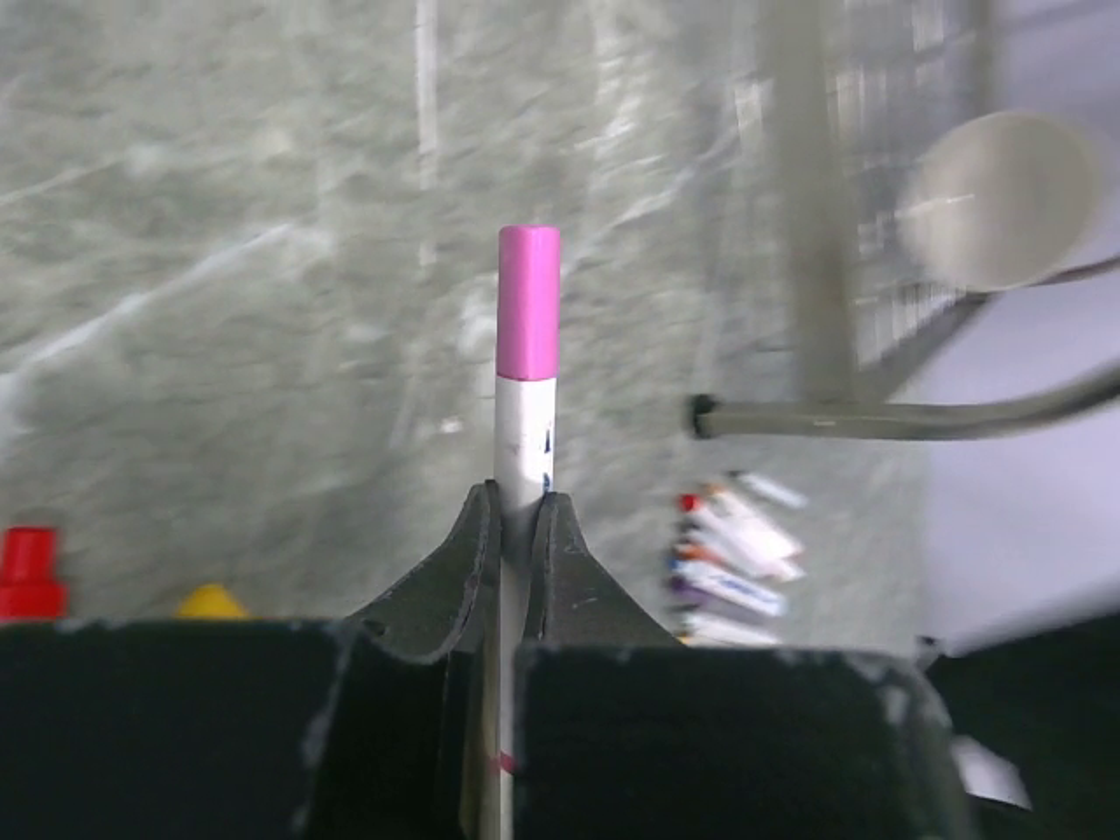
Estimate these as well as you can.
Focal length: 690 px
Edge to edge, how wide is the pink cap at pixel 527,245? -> 1.1 cm
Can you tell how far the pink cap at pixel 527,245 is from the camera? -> 12.6 cm
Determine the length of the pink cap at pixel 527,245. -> 2.9 cm
